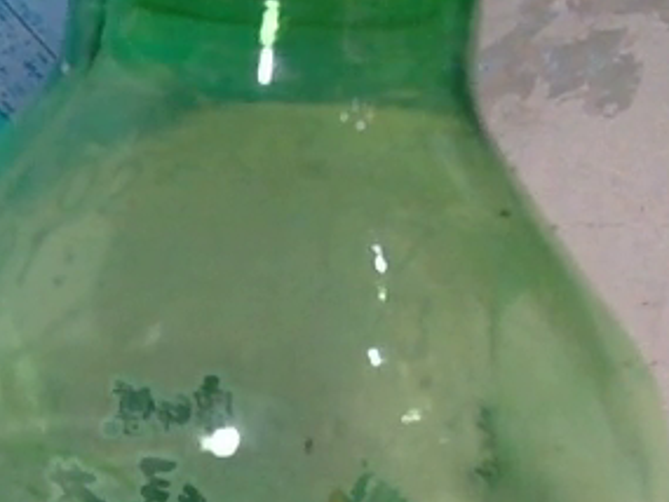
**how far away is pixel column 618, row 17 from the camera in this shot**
17.7 inches

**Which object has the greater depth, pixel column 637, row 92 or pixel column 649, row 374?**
Pixel column 637, row 92

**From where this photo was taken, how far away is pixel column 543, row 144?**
16.5 inches

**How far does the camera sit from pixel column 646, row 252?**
13.8 inches

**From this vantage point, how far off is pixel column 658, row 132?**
15.3 inches

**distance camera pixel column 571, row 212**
15.0 inches

